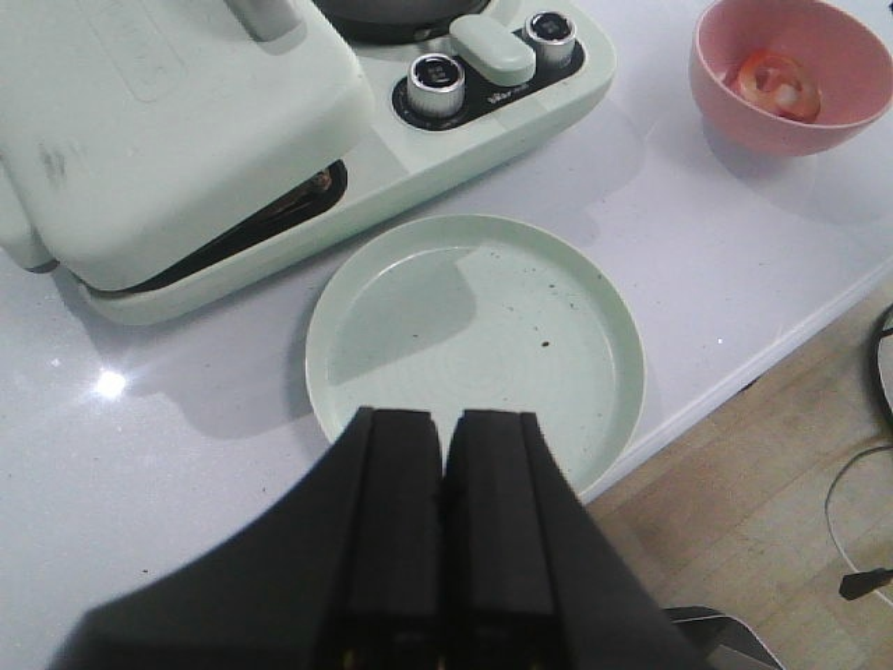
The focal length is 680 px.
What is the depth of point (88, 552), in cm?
32.9
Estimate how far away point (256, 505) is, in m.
0.344
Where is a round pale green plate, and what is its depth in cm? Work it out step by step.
Pixel: (454, 314)
Endpoints: (316, 306), (643, 379)
Apparent size = √((643 - 316)² + (379 - 306)²) = 335 px
Actual size ≈ 18.4 cm
Depth = focal length · actual size / apparent size = 680 · 18.4 / 335 = 37.3 cm
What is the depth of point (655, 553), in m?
1.120
